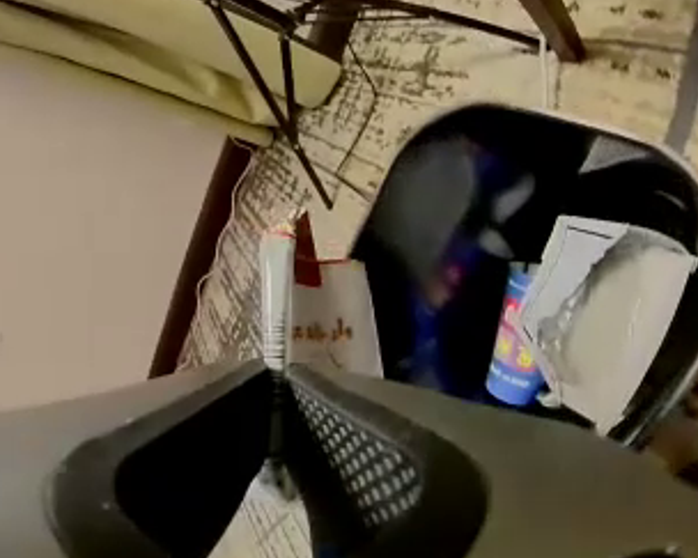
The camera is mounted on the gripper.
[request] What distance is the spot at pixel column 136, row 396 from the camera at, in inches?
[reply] 3.3 inches
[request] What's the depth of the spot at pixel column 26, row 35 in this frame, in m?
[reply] 0.415 metres
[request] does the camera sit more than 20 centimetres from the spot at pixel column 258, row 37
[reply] yes
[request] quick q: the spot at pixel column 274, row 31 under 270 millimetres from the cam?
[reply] no
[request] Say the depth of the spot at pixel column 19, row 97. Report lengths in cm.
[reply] 56.7 centimetres
